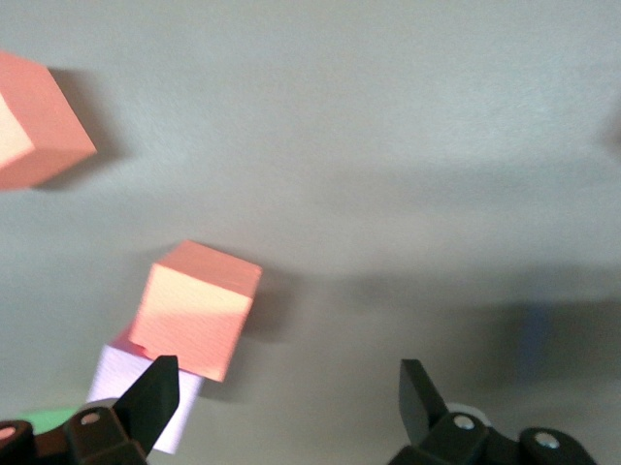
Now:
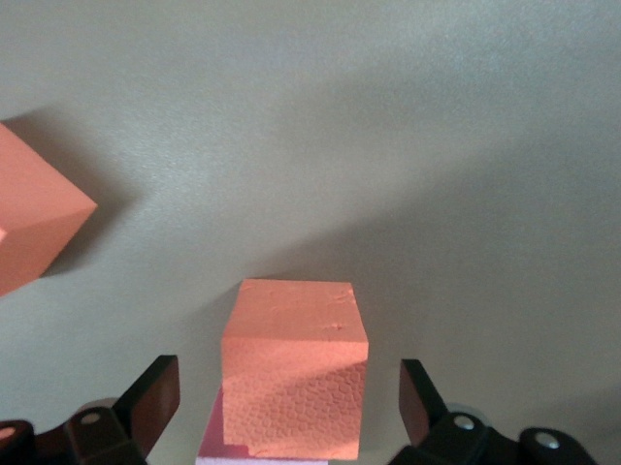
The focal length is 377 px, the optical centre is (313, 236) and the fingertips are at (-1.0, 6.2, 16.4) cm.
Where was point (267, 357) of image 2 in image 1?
[181, 287]
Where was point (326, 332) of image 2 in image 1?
[227, 285]
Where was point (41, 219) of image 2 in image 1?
[55, 146]
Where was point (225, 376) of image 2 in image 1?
[148, 292]
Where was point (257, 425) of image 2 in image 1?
[158, 334]
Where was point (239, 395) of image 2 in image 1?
[153, 309]
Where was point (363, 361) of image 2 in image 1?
[245, 311]
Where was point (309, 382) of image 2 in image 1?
[204, 314]
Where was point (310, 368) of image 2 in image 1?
[207, 304]
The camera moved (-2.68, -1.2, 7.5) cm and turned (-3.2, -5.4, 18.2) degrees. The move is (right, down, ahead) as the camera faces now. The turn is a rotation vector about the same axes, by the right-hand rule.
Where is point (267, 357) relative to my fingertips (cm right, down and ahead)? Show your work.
In image 1: (181, 287)
Lens distortion: small
Without the rotation = (181, 287) rotated by (3.2, 5.4, -18.2) degrees = (238, 297)
Disparity in y = 297 − 357 = -60 px
Pixels from centre = 297 − 236 = 61 px
Depth = (focal length × move down − pixels from centre × move ahead) / disparity = (377 × (-1.2) − 61 × 7.5) / (-60) = (-452.4 − 457.5) / (-60) = -909.9 / (-60) = 15.2 cm
Right of the camera = (x − centre x) × depth / focal length = (267 − 313) × 15.2 / 377 = -1.9 cm
Down from the camera = (y − centre y) × depth / focal length = (357 − 236) × 15.2 / 377 = 4.9 cm
Offset = (right, down, depth) − fingertips = (-1.9, 4.9, 15.2) − (-1.0, 6.2, 16.4) = (-0.9, -1.3, -1.2) cm
Between the fingers? maybe
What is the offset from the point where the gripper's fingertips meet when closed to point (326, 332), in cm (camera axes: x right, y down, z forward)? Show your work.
In image 1: (227, 285)
Lens distortion: small
Without the rotation = (227, 285) rotated by (3.2, 5.4, -18.2) degrees = (279, 282)
Disparity in y = 282 − 332 = -50 px
Pixels from centre = 282 − 236 = 46 px
Depth = (focal length × move down − pixels from centre × move ahead) / disparity = (377 × (-1.2) − 46 × 7.5) / (-50) = (-452.4 − 345) / (-50) = -797.4 / (-50) = 15.9 cm
Right of the camera = (x − centre x) × depth / focal length = (326 − 313) × 15.9 / 377 = 0.5 cm
Down from the camera = (y − centre y) × depth / focal length = (332 − 236) × 15.9 / 377 = 4.0 cm
Offset = (right, down, depth) − fingertips = (0.5, 4.0, 15.9) − (-1.0, 6.2, 16.4) = (1.5, -2.2, -0.5) cm
Between the fingers? no
